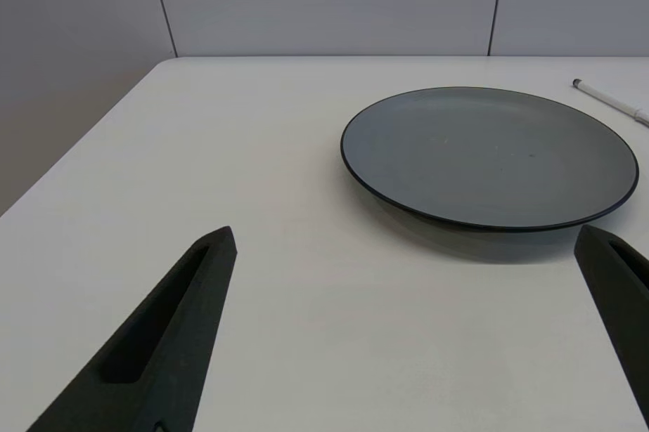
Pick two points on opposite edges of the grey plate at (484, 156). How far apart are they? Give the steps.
Real span: about 22.0 cm
Edges: (342, 138), (637, 178)
Span in the image = sqrt((637 - 342)^2 + (178 - 138)^2) = 298 px
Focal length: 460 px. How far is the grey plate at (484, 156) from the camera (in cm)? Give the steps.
Distance from the camera = focal length * real span / span in the image = 460 * 22.0 / 298 = 34.0 cm
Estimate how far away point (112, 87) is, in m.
0.613
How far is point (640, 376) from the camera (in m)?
0.093
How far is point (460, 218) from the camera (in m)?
0.305
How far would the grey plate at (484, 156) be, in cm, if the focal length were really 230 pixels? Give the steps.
Distance from the camera = focal length * real span / span in the image = 230 * 22.0 / 298 = 17.0 cm
